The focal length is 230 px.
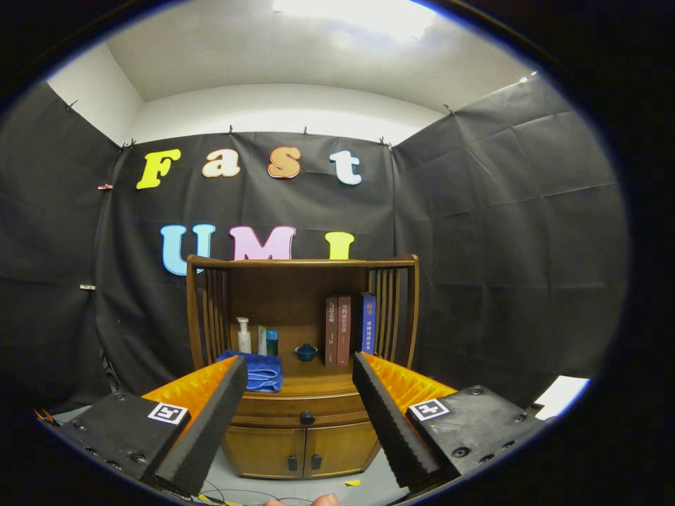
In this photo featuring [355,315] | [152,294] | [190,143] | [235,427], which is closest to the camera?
[235,427]

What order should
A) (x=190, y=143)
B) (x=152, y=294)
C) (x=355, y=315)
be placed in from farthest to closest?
1. (x=190, y=143)
2. (x=152, y=294)
3. (x=355, y=315)

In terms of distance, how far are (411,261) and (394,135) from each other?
1.455 metres

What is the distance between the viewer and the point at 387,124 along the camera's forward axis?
1524 millimetres

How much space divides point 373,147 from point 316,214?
72.7 centimetres

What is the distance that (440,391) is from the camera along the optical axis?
0.278 ft

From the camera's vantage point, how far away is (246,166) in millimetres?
1138

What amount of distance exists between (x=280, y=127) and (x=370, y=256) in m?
1.102

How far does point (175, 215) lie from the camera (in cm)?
98.3

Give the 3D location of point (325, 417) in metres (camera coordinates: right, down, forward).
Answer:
(-0.008, 0.515, 0.478)

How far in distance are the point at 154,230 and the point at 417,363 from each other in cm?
167.8

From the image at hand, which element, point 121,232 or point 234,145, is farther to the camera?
point 234,145

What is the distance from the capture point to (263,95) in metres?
1.291

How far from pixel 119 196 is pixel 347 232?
1.411 meters

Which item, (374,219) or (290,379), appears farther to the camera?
(374,219)

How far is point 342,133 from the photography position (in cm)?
138.9

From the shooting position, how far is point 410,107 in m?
1.639

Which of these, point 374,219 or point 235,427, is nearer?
point 235,427

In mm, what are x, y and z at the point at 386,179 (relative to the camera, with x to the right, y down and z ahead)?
(325, -533, 1382)

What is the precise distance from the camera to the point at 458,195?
1016 millimetres

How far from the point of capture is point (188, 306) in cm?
41.7

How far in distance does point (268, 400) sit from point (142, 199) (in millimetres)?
1319

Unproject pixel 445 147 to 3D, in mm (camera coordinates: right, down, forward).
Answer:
(639, -679, 1068)
